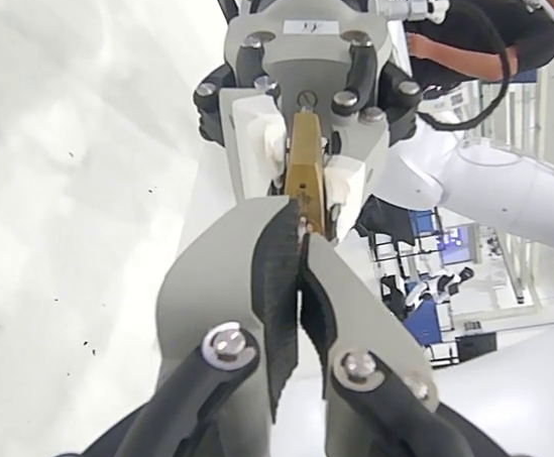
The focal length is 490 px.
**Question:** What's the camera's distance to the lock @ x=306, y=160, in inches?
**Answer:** ~5.4 inches

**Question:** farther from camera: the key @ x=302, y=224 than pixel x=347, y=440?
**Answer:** yes

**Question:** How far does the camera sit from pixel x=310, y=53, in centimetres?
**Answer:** ~19.0 centimetres

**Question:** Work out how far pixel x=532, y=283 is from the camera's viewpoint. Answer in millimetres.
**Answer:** ~5032 millimetres

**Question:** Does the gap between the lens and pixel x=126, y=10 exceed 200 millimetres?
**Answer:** yes

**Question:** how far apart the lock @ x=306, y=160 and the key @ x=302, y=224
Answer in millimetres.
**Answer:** ~19 millimetres

